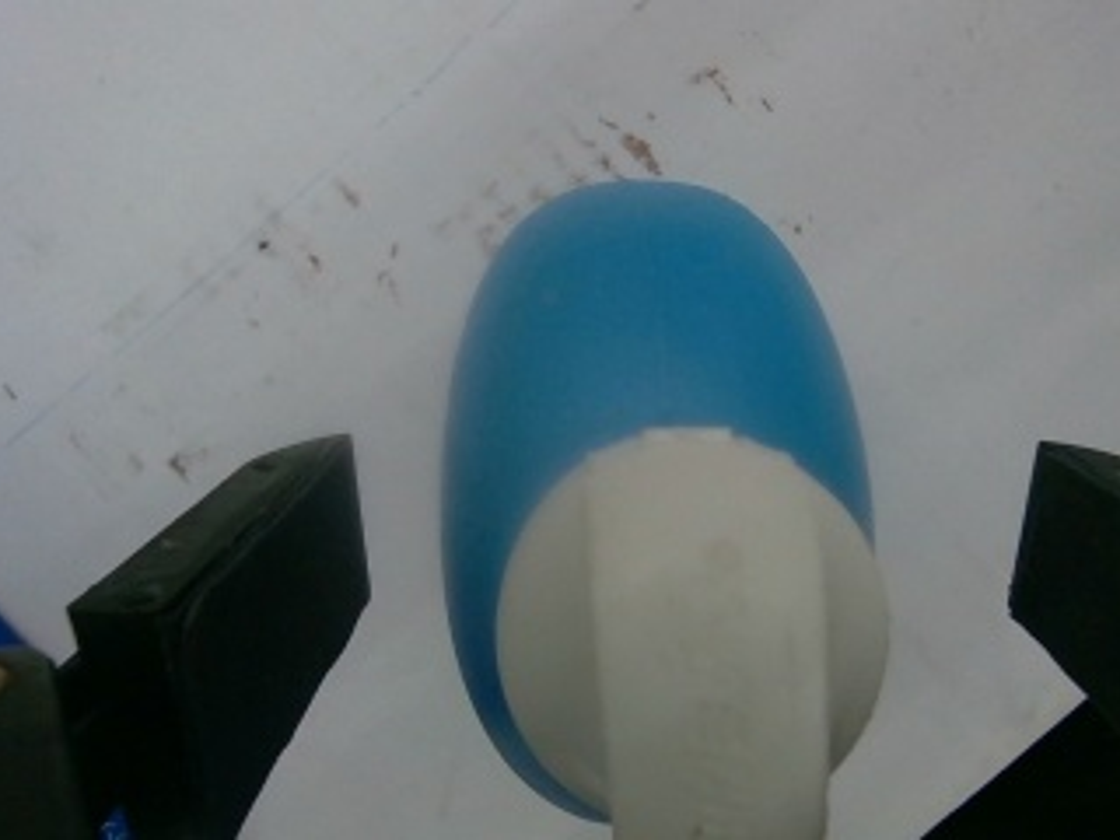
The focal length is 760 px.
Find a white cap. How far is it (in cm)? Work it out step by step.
Location: (694, 614)
Edges: (498, 635), (883, 635)
Apparent span = 883 − 498 = 385 px
Real span ≈ 2.7 cm
Depth = focal length × real span ÷ apparent span = 760 × 2.7 ÷ 385 = 5.3 cm
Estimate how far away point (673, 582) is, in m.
0.055
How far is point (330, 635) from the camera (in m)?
0.092
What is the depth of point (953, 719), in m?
0.258
